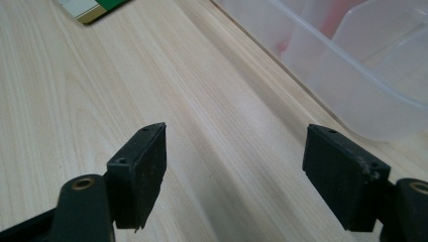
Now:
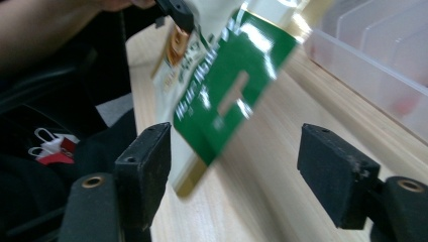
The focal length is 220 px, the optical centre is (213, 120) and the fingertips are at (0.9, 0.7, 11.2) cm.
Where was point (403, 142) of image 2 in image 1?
[281, 80]
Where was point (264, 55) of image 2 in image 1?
out of view
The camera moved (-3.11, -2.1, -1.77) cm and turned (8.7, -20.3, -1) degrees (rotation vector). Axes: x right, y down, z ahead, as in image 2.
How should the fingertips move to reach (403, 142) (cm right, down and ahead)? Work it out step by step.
In image 1: (281, 80)
Lens distortion: small
Without the rotation = (281, 80) rotated by (-8.7, 20.3, 1) degrees = (380, 112)
Parallax in y = 112 − 142 = -30 px
Pixels from centre = 112 − 120 = -8 px
Depth = (focal length × move down − pixels from centre × move ahead) ÷ parallax = (220 × (-2.1) − (-8) × (-1.77)) ÷ (-30) = (-462 − 14.16) ÷ (-30) = -476.16 ÷ (-30) = 15.9 cm
Right of the camera = (x − centre x) × depth ÷ focal length = (403 − 213) × 15.9 ÷ 220 = 13.7 cm
Down from the camera = (y − centre y) × depth ÷ focal length = (142 − 120) × 15.9 ÷ 220 = 1.6 cm
From the fingertips = (right, down, depth) − fingertips = (13.7, 1.6, 15.9) − (0.9, 0.7, 11.2) = (12.8, 0.9, 4.7) cm
Between the fingers? no
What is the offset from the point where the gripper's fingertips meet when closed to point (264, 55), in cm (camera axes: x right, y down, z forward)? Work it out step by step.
In image 1: out of view, so can't triangulate
Depth ≈ 11.5 cm
Right of the camera = (x − centre x) × depth ÷ focal length = (264 − 213) × 11.5 ÷ 220 = 2.7 cm
Down from the camera = (y − centre y) × depth ÷ focal length = (55 − 120) × 11.5 ÷ 220 = -3.4 cm
From the fingertips = (right, down, depth) − fingertips = (2.7, -3.4, 11.5) − (0.9, 0.7, 11.2) = (1.8, -4.1, 0.3) cm
Between the fingers? no
